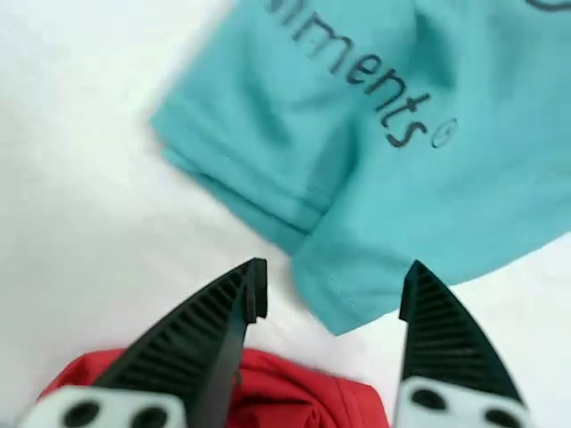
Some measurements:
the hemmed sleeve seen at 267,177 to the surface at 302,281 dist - 5.1 centimeters
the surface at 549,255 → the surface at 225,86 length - 15.3 centimeters
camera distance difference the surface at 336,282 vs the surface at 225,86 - 2.6 centimeters
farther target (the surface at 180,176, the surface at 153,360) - the surface at 180,176
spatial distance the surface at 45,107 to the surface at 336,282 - 14.2 centimeters
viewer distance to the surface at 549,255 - 17.4 centimeters
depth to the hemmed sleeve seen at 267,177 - 16.8 centimeters
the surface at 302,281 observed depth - 18.4 centimeters
